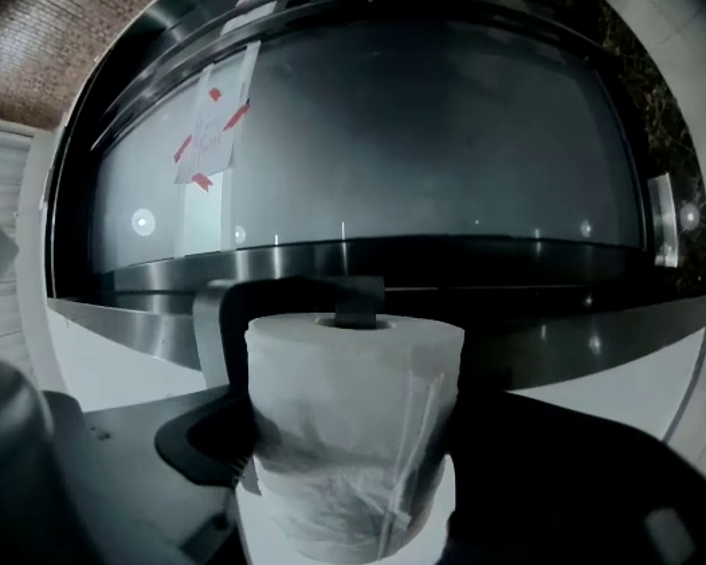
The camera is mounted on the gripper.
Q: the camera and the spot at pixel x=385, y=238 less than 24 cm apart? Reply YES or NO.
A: NO
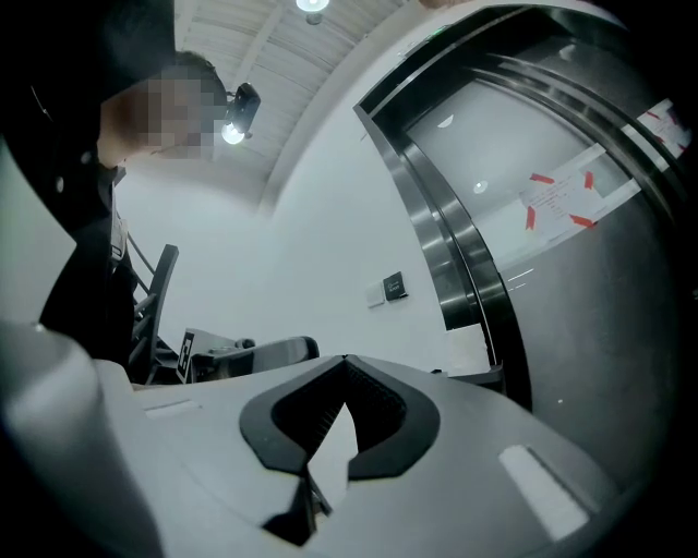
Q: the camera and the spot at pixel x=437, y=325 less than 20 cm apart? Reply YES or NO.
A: NO
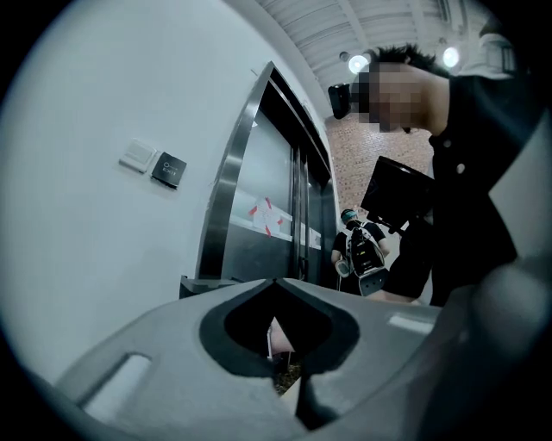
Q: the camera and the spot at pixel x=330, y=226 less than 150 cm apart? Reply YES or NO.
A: NO
